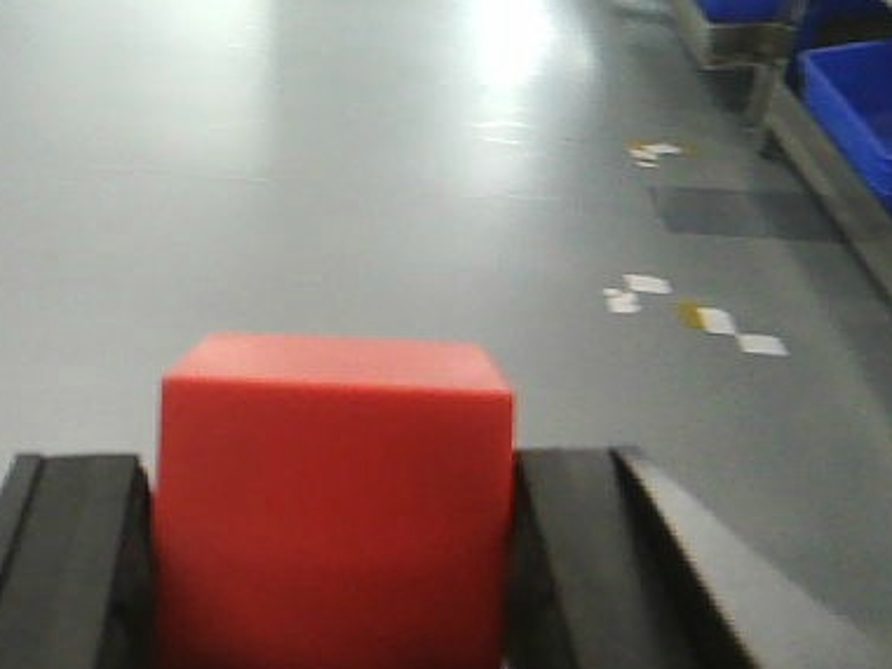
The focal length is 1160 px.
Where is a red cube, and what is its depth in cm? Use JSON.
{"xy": [334, 498], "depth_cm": 10.5}
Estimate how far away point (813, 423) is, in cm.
170.8
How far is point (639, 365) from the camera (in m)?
1.800
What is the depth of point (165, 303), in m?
1.847
